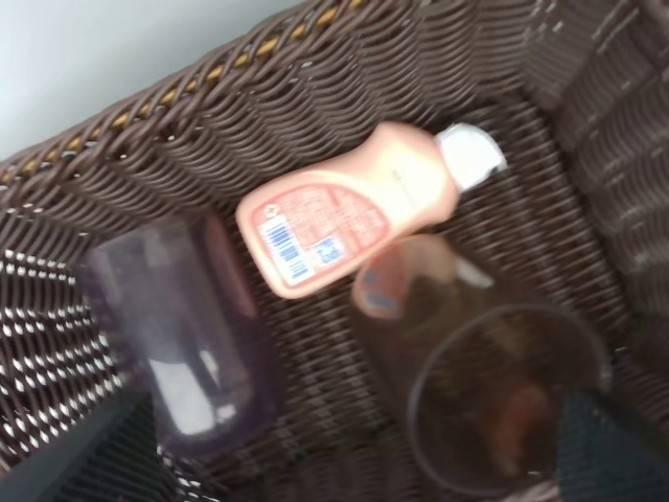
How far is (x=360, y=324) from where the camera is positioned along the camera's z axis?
28.2 cm

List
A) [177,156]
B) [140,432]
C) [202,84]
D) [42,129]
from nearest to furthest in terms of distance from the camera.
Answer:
[140,432], [202,84], [177,156], [42,129]

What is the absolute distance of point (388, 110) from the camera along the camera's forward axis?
11.08 inches

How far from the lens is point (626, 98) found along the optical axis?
9.45 inches

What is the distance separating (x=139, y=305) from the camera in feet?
0.856

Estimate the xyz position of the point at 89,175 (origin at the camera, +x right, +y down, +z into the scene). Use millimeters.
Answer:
(-97, -29, 255)

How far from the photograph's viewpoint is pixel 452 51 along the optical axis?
259 mm

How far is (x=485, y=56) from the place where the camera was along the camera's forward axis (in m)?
0.270

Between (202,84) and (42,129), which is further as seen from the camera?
(42,129)

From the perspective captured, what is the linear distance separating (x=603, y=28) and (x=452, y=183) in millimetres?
80

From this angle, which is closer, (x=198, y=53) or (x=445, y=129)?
(x=445, y=129)

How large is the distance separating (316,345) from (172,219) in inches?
3.74

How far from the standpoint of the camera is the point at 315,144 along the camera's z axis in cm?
28.7

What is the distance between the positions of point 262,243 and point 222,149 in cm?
4.4

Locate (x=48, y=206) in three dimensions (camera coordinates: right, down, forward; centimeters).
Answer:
(-12.0, -1.8, 26.9)

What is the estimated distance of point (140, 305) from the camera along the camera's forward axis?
26.1cm

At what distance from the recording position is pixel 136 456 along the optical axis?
0.105m

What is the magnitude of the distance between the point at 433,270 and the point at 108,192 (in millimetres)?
141

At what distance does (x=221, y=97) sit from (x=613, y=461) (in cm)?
18.8

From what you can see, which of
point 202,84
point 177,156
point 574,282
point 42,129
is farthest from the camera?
point 42,129

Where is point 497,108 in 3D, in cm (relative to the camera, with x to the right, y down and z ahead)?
(7.5, -6.5, 29.5)

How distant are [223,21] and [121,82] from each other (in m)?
0.058

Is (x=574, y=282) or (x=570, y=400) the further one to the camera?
(x=574, y=282)
